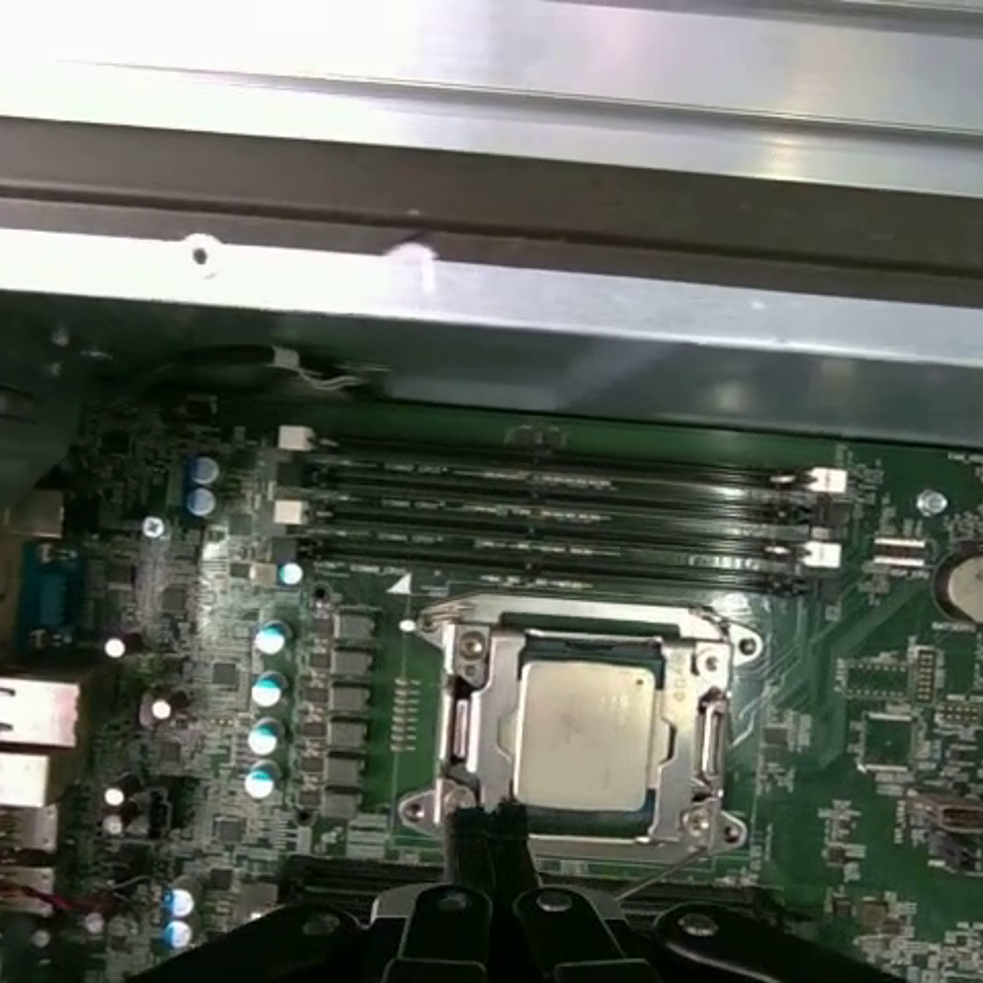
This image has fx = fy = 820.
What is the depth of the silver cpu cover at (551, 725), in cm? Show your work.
Real size ≈ 8.2 cm
Edges: (442, 716), (726, 741)
Size in pixels = √((726 - 442)² + (741 - 716)²) = 285 px
Distance = focal length × real size / size in pixels = 820 × 8.2 / 285 = 23.6 cm
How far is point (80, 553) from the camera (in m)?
0.236
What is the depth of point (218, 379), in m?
0.223
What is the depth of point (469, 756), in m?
0.232
